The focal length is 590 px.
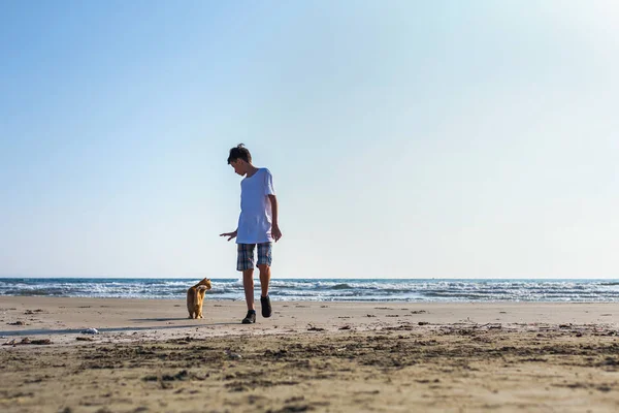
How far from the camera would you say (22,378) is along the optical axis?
3125mm

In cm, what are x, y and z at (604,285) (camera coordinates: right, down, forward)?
(1620, 434, 3238)

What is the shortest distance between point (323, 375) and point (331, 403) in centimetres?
63

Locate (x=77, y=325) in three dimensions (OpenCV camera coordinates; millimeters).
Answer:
(-2524, 1298, 6414)

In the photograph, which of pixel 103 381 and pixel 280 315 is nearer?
pixel 103 381

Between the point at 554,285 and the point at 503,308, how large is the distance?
66.1ft

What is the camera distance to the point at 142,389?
2744 millimetres

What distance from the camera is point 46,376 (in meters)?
3.16

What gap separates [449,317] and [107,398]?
637 cm

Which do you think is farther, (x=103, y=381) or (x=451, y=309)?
(x=451, y=309)

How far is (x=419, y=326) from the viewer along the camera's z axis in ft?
21.1

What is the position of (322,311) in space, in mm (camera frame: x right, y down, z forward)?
(209, 1694, 9523)

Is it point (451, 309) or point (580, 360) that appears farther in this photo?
point (451, 309)

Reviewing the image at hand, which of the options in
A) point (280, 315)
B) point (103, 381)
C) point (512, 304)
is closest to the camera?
point (103, 381)

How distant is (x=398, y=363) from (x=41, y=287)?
85.0ft

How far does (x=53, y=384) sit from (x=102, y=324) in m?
3.87

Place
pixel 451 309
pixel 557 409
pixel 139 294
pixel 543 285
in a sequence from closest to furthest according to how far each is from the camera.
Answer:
pixel 557 409 → pixel 451 309 → pixel 139 294 → pixel 543 285

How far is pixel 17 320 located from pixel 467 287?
913 inches

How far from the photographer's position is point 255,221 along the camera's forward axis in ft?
21.7

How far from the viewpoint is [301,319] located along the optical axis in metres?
7.60

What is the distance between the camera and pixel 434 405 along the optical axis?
2.33m

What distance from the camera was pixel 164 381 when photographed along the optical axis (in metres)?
2.92

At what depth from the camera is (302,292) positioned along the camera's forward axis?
2097cm
